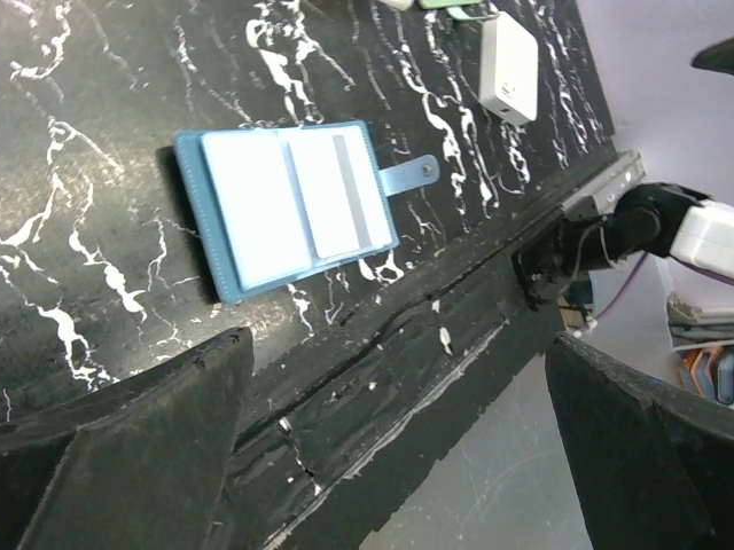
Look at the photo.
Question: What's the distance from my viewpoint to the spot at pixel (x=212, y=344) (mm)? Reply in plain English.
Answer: Approximately 128 mm.

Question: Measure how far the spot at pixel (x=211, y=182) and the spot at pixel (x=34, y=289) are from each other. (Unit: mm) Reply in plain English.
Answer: They're about 106 mm apart.

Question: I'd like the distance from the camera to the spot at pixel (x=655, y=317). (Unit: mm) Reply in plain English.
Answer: That's 724 mm.

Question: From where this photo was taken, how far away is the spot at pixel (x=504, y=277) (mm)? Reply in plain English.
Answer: The depth is 505 mm.

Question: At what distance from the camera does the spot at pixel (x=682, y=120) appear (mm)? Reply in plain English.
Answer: It's about 670 mm away.

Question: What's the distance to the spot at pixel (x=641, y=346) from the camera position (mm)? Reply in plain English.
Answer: Roughly 683 mm from the viewpoint.

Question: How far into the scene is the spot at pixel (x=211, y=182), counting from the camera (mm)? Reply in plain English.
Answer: 303 mm or so.

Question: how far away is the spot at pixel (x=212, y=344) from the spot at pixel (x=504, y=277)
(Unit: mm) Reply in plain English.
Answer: roughly 419 mm

